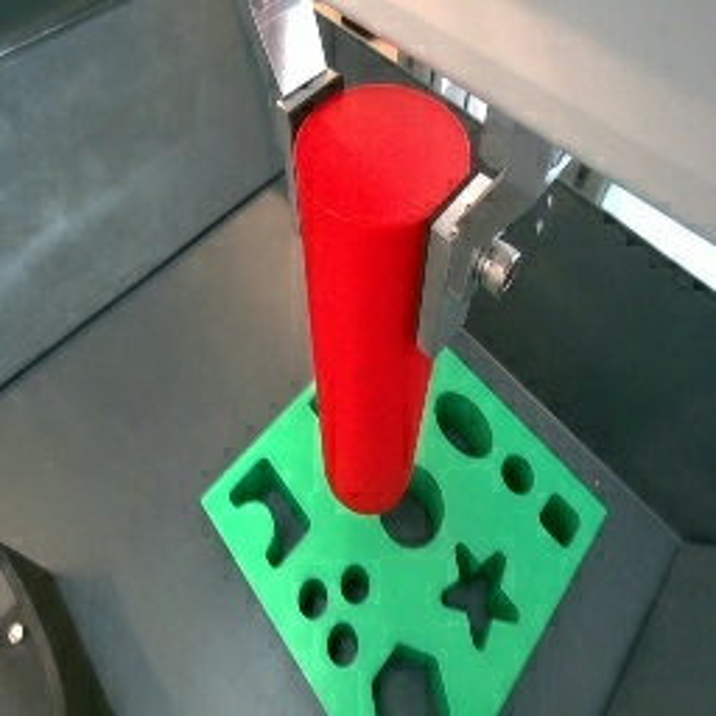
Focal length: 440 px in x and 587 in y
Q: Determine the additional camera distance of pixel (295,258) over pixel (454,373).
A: 12.7 centimetres
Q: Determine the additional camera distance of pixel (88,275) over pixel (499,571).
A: 14.2 centimetres
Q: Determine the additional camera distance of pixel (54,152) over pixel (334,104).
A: 31.1 centimetres
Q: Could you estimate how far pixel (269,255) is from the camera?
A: 52.8 centimetres
